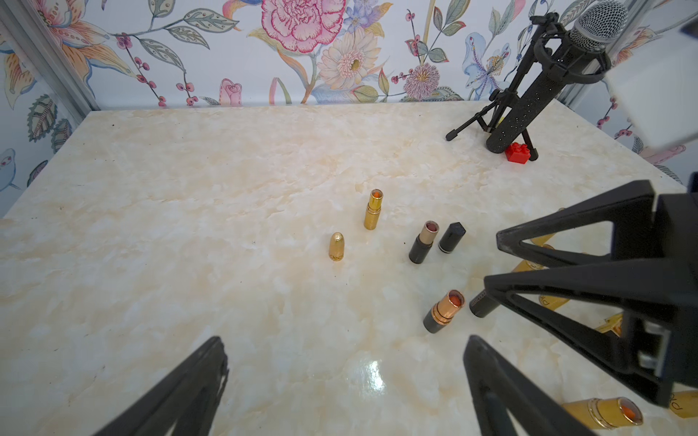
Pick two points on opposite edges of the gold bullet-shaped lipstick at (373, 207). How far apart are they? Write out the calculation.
Physical span ≈ 5.7 cm
Edge pixels: (369, 229), (377, 189)
Span in pixels = √((377 - 369)² + (229 - 189)²) = 41 px
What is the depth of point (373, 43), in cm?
52.8
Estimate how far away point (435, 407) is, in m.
0.224
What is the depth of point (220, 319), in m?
0.255
